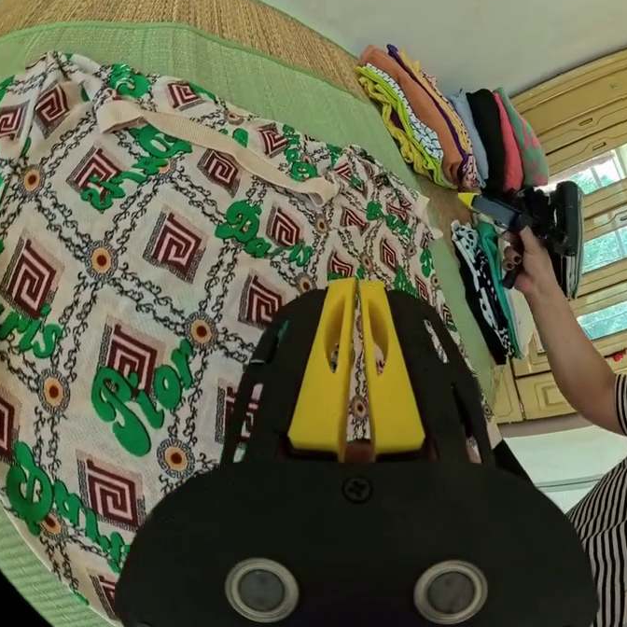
depth of the spot at pixel [268, 424]
In millimetres, please. No need to be exact. Write numbers in words.
Answer:
Seventy millimetres
From where this photo was taken, how far away is the spot at pixel [435, 253]? In millimetres, please. No need to be exact. Write numbers in words.
Answer:
Four hundred ninety-seven millimetres
how far between the spot at pixel [328, 83] and the spot at pixel [249, 222]
In millimetres, please. No need to be exact. Write numbers in words.
Answer:
Four hundred thirty-seven millimetres
what's the real distance the spot at pixel [322, 238] to the spot at pixel [435, 253]
In millimetres, please. No need to be exact. Write numbers in words.
Answer:
Three hundred twenty-one millimetres
